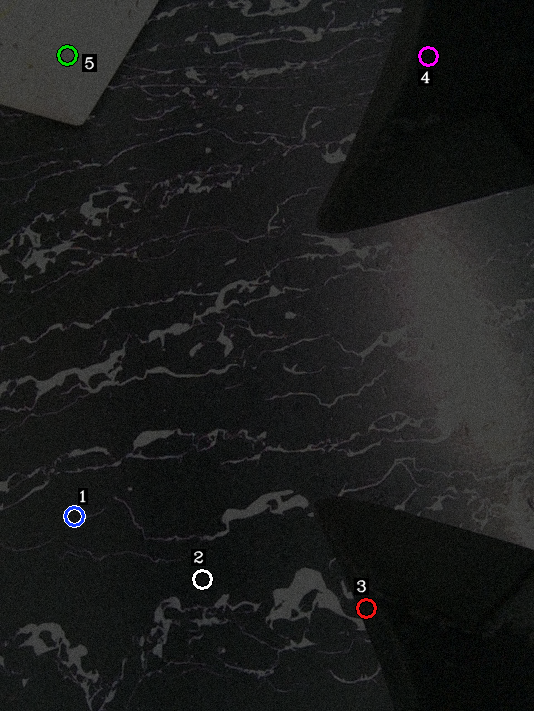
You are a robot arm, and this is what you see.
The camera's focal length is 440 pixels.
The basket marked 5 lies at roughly 30.3 centimeters from the camera.
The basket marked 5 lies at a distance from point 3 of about 37.9 centimeters.
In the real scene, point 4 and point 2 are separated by 26.3 centimeters, point to point.
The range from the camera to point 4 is 6.4 centimeters.
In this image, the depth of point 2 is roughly 25.3 centimeters.
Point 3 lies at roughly 9.6 centimeters from the camera.
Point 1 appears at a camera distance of 26.5 centimeters.
